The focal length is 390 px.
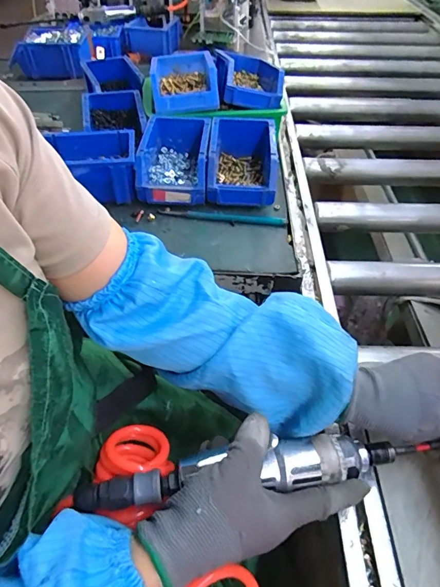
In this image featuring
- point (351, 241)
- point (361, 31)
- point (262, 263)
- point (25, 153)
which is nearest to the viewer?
point (25, 153)

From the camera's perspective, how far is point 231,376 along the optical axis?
1.038 feet

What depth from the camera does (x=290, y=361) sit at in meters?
0.320

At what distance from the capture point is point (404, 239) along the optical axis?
37.56 inches

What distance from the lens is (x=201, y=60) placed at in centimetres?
72.7

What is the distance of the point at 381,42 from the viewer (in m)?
1.419

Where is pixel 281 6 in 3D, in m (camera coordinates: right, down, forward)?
(0.262, -1.216, 1.671)

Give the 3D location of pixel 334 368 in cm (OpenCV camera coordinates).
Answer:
(8.7, 5.7, 30.0)

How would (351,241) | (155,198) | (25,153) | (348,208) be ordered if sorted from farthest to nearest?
(351,241)
(348,208)
(155,198)
(25,153)

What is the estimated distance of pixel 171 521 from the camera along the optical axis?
0.875 ft

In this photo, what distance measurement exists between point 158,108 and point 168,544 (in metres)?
0.615

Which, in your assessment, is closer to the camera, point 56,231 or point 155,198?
point 56,231

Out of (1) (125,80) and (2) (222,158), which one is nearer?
(2) (222,158)

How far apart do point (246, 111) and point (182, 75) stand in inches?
6.34

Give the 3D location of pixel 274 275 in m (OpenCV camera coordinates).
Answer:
(0.068, -0.022, 0.492)

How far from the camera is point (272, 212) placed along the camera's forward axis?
1.948 ft

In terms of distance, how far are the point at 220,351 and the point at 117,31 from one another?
3.638ft

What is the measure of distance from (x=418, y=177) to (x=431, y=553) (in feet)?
2.202

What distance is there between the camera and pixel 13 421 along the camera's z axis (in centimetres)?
22.9

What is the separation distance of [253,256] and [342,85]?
2.779ft

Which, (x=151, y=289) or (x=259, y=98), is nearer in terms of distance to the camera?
(x=151, y=289)

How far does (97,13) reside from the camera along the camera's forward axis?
3.517ft

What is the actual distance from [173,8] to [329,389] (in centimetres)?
134.3
